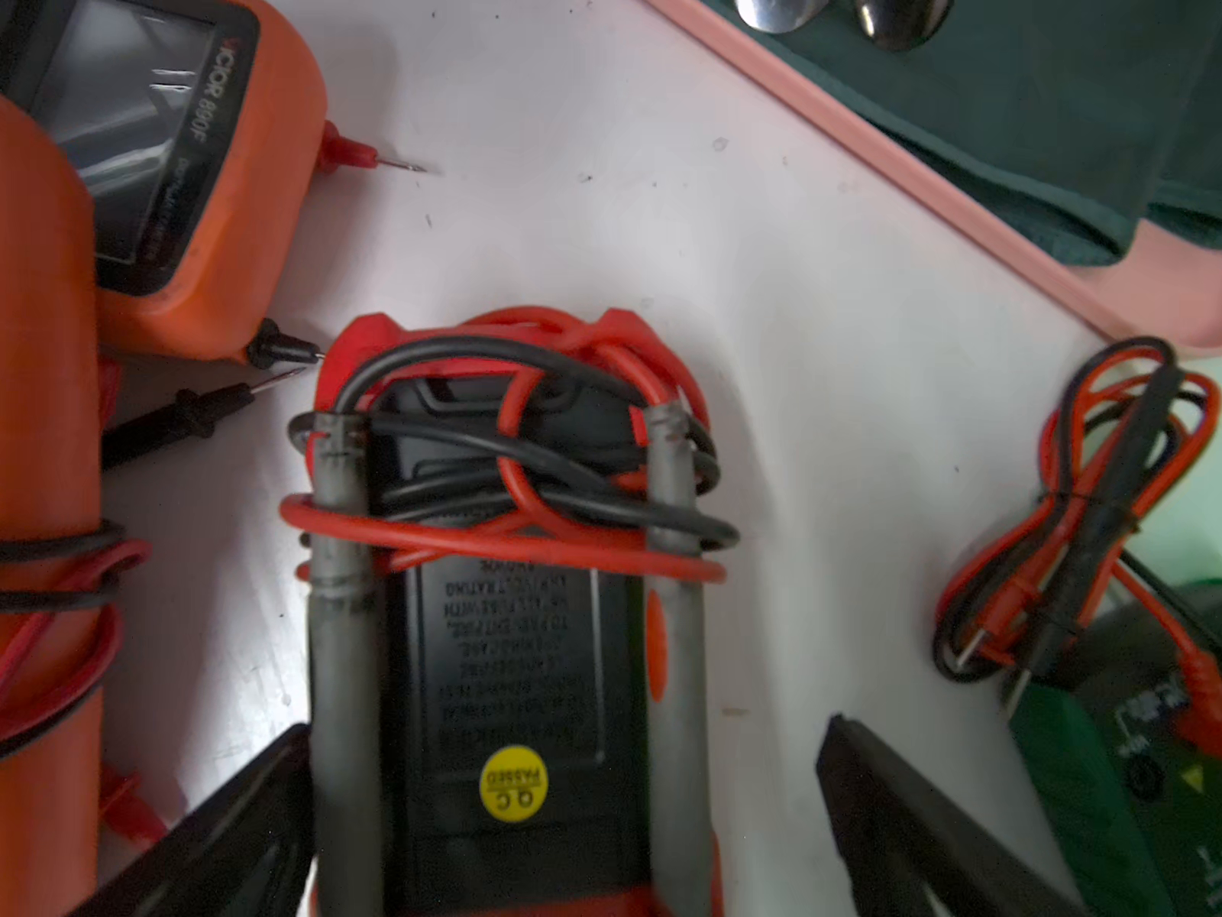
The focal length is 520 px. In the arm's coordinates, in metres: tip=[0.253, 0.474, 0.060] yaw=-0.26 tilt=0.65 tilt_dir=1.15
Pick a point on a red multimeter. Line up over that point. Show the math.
Red multimeter: pixel (511, 635)
Going straight down, the gripper lands at: (573, 748)
Gap right in the picture ≈ -0.012 m
Gap up in the picture ≈ 0.019 m
Picture right, in the arm's axes = (cos(yaw), sin(yaw)) = (cos(-0.26), sin(-0.26)) = (0.966, -0.257)
Picture up, in the arm's axes = (-sin(yaw), cos(yaw)) = (0.257, 0.966)
Move = gap right · picture right + gap up · picture up = -0.012 · (0.966, -0.257) + 0.019 · (0.257, 0.966) = (-0.007, 0.021) m
Goal = tip + move = (0.253, 0.474) + (-0.007, 0.021) = (0.246, 0.495) m
Distance to move = √((-0.007)² + 0.021²) = 0.022 m
Already lined up (within 0.02 m)? 0.022 ≥ 0.02, so no
